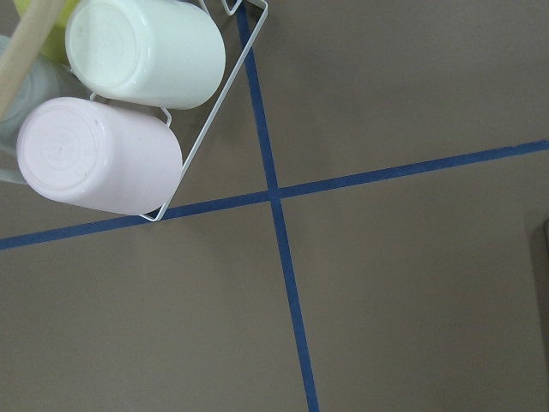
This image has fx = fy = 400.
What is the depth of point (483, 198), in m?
0.380
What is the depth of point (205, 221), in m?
0.377
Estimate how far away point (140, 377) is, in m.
0.375
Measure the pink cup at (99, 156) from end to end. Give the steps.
True span ≈ 10.1 cm
Opposite edges: (18, 139), (180, 173)
Span in the image = √((180 - 18)² + (173 - 139)²) = 166 px
